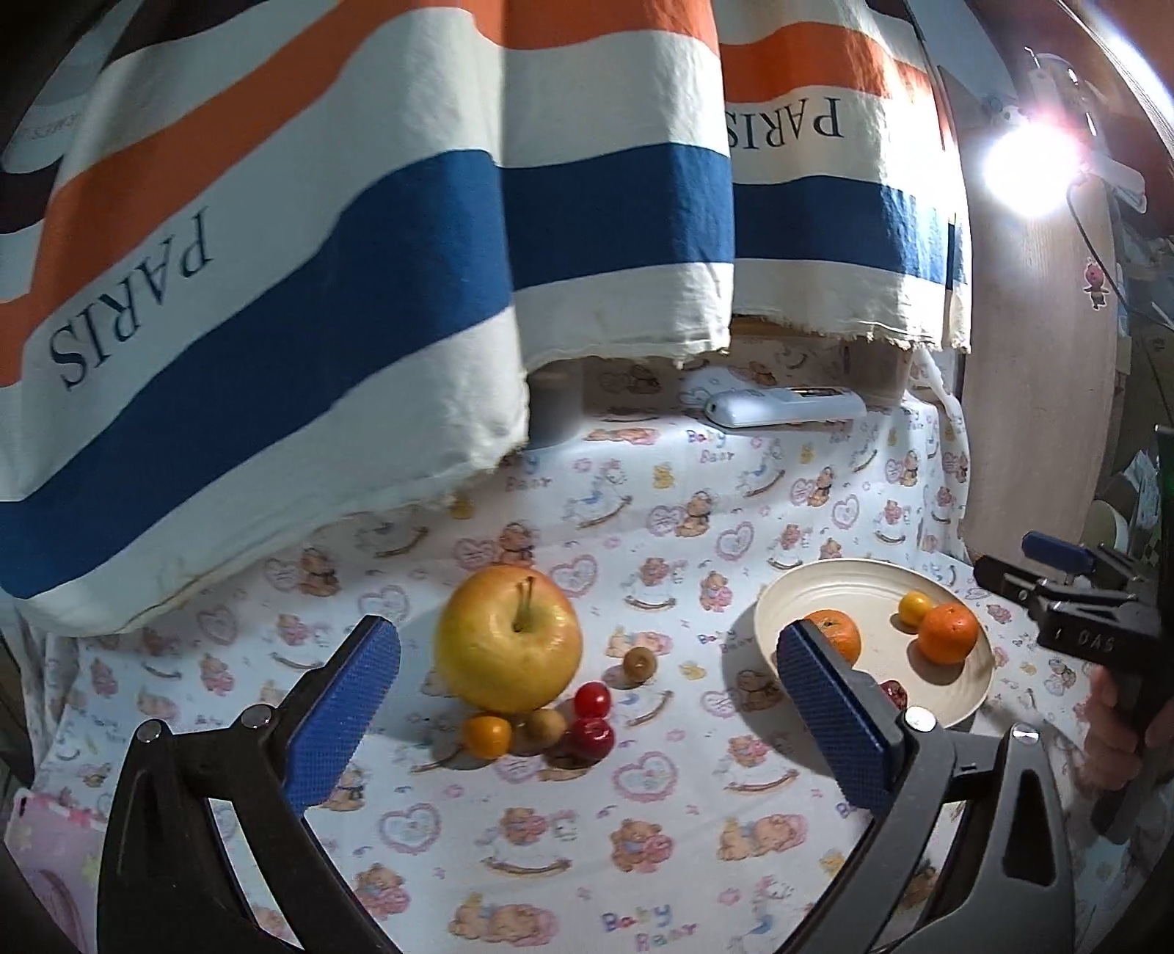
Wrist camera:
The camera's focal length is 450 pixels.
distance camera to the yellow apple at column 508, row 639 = 23.1 centimetres
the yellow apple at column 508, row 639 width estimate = 8.2 centimetres
